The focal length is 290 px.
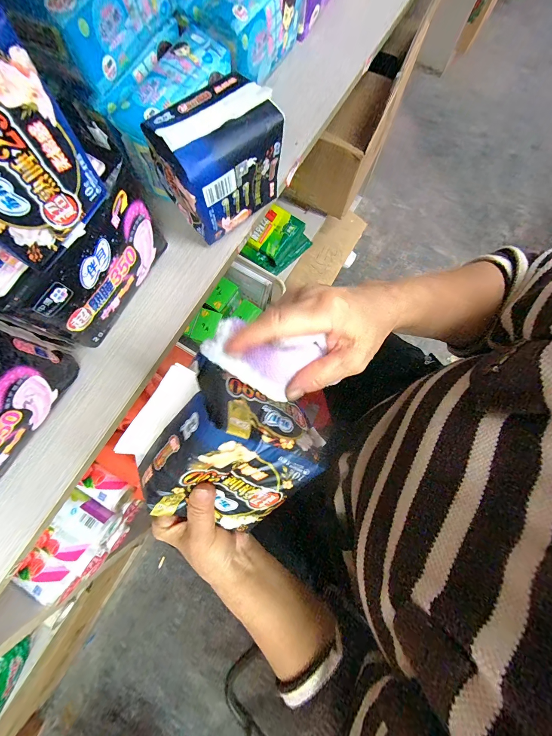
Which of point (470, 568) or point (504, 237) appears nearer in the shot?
point (470, 568)

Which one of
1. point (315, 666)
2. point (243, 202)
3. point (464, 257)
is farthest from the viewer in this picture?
point (464, 257)

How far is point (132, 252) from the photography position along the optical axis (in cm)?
30.5

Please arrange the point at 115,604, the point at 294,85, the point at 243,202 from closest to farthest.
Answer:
the point at 243,202 < the point at 294,85 < the point at 115,604

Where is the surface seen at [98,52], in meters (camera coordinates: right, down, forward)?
(-0.165, -0.295, 0.274)

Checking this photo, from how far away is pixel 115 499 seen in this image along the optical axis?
1.557 ft

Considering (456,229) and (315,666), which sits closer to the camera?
(315,666)

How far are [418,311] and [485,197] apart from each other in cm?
154.5

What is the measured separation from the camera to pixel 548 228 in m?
1.213

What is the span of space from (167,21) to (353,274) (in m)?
0.960

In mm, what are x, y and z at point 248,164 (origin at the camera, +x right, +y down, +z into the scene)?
(-27, -203, 292)

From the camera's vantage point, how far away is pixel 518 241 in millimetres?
1259

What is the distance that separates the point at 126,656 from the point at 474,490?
3.778 feet

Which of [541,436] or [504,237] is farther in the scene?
[504,237]

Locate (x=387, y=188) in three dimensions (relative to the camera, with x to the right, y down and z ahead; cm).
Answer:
(48.7, -78.2, 128.1)

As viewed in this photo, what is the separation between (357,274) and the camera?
118.6cm

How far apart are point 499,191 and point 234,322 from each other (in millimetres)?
1712

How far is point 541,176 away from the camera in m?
1.343

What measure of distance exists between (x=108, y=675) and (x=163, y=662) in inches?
5.78

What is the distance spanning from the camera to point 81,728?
0.789 meters

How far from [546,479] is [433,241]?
1328 mm

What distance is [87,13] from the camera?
0.831 ft

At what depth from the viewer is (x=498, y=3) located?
1465 mm
